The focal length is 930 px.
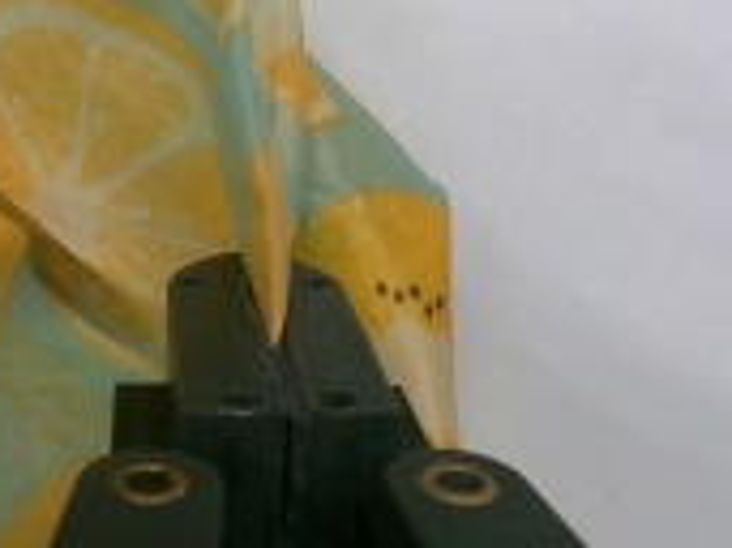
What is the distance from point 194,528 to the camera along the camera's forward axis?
0.211 ft

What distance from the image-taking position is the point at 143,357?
0.377 ft

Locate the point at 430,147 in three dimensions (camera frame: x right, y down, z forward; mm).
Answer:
(10, -21, 161)

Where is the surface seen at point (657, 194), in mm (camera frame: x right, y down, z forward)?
(47, -13, 170)

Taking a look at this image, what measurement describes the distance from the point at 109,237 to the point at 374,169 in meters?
0.036

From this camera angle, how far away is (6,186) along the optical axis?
11.5 cm

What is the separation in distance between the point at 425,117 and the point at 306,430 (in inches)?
3.74

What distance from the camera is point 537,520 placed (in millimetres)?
71

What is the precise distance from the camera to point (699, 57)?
7.24 inches

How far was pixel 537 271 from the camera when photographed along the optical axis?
0.516ft

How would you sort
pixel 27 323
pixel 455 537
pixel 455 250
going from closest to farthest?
pixel 455 537, pixel 27 323, pixel 455 250

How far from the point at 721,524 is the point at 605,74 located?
7.7 centimetres

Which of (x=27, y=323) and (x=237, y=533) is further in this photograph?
(x=27, y=323)

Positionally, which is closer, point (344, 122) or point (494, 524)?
point (494, 524)

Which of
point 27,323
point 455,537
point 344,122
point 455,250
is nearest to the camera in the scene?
point 455,537

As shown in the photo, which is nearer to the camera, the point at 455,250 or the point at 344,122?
the point at 344,122

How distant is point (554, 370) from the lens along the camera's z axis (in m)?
0.151

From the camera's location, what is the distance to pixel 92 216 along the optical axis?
0.383 ft

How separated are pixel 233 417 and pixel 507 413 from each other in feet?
0.254

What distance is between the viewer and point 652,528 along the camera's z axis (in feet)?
0.480

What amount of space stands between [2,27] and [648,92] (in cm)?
11.3

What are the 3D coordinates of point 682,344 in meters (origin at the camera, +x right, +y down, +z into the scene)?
(0.048, 0.011, 0.159)

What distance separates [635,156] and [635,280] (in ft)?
0.076
